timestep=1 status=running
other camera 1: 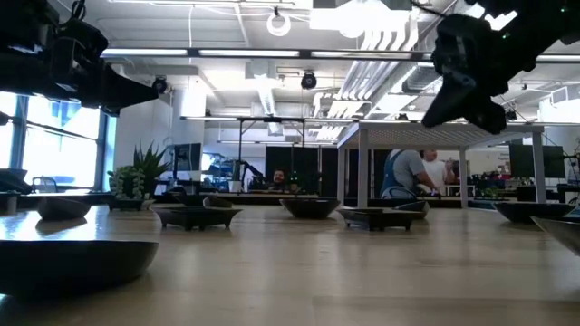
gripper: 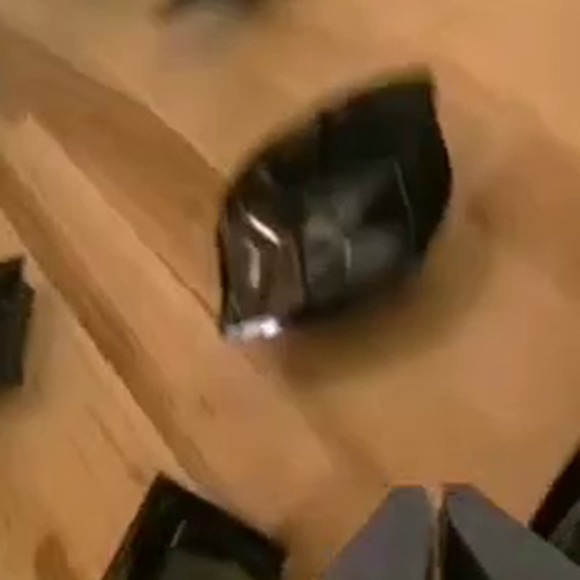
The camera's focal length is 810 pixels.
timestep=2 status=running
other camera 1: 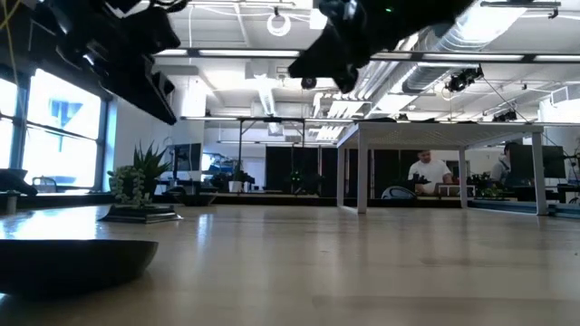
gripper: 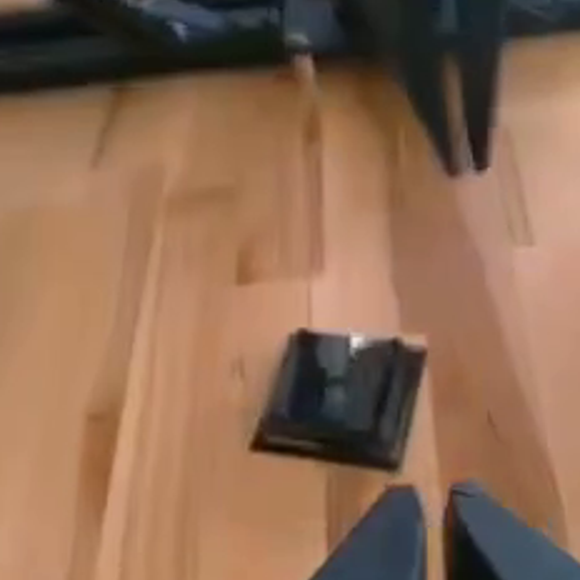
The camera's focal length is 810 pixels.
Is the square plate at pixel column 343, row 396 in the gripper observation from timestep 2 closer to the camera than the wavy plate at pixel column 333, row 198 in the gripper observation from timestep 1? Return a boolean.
false
